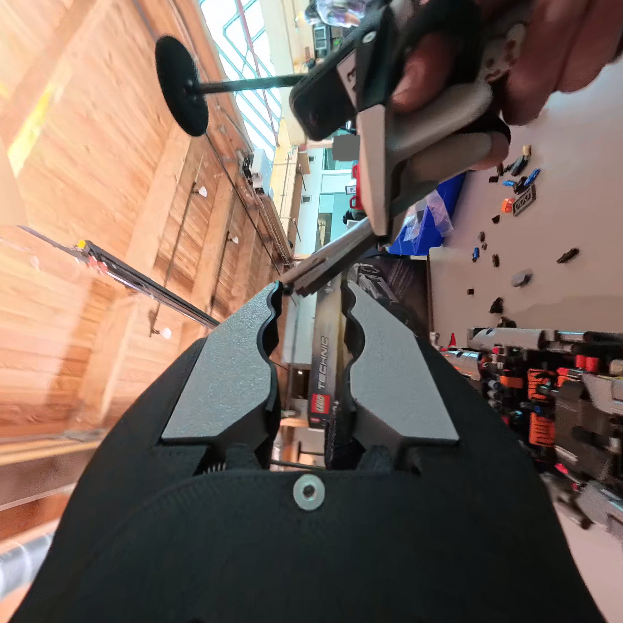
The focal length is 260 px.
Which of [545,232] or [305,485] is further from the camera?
[545,232]

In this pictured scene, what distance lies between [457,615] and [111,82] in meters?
4.032

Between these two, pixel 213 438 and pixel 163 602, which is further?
pixel 213 438

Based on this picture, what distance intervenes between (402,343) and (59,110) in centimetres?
341.8

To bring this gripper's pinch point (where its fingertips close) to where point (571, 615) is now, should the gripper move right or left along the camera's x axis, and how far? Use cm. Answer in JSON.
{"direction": "right", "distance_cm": 3.9}

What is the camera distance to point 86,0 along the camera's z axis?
7.281 feet

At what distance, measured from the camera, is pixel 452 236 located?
1.556 ft

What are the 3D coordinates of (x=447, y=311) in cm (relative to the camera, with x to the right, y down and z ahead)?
(25.1, 0.1, 48.0)

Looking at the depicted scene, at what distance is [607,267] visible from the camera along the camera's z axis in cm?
18.4

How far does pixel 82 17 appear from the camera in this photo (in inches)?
84.04

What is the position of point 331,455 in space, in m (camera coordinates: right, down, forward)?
(0.039, 0.288, 0.525)

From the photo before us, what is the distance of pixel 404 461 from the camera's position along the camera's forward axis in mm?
63

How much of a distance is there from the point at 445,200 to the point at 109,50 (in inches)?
153.68

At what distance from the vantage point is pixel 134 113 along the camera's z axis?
114.06 inches

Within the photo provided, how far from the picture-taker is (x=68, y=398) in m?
2.328

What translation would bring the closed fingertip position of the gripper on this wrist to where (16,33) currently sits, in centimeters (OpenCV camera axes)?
(-213.2, -199.3, 173.5)

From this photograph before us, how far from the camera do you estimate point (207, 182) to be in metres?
4.353

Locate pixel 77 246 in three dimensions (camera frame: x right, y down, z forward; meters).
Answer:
(-1.788, -0.494, 1.993)

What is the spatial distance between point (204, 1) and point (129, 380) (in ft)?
22.762

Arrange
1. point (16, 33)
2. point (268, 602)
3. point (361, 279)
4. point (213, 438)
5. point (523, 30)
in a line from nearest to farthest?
point (268, 602) < point (213, 438) < point (523, 30) < point (361, 279) < point (16, 33)

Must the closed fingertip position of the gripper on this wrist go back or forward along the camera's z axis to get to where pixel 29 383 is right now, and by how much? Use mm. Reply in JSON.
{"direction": "forward", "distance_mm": 1885}

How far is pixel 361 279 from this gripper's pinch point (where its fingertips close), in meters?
0.506

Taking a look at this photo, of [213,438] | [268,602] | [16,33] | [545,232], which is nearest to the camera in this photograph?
[268,602]

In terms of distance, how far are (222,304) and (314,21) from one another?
4319 millimetres

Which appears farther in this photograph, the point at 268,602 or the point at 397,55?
the point at 397,55

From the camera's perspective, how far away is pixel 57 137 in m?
2.172

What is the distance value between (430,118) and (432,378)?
124 millimetres
